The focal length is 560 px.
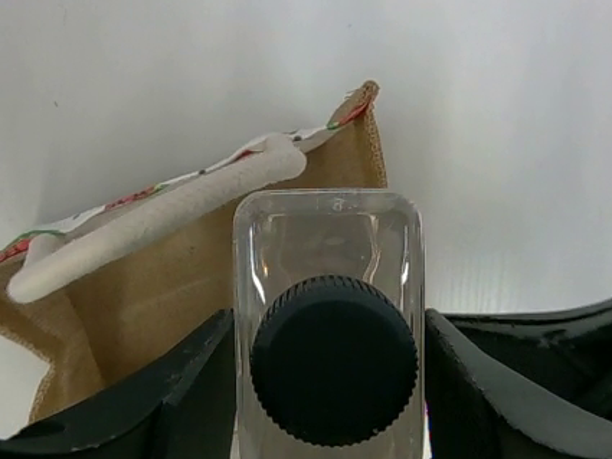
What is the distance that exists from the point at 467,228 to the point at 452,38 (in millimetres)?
139

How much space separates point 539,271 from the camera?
1.344 ft

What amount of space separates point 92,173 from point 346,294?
32.4 cm

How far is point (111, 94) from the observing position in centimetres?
39.9

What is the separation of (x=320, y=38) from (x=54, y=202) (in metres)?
0.220

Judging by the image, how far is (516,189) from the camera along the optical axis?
411mm

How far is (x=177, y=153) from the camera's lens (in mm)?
400

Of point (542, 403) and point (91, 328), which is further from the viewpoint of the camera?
point (91, 328)

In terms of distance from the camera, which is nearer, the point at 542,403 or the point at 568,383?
the point at 542,403

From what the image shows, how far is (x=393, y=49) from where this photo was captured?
40.9 centimetres

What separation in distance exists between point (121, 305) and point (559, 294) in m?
0.317

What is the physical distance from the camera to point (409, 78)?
40.9 centimetres

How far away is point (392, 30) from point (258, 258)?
12.62 inches

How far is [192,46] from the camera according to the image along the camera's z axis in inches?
15.86

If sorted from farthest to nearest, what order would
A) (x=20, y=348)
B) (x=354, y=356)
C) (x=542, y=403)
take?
(x=20, y=348)
(x=354, y=356)
(x=542, y=403)

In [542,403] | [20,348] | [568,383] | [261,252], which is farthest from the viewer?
[20,348]

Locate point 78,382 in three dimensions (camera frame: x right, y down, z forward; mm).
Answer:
(-120, 81, 298)

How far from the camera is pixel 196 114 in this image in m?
0.401

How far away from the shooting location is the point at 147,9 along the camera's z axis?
0.402 m

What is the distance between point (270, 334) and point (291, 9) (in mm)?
339

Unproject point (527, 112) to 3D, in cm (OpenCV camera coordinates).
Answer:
(16.4, -8.6, 41.3)

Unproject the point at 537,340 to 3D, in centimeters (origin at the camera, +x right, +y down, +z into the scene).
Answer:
(9.0, 4.3, 21.3)
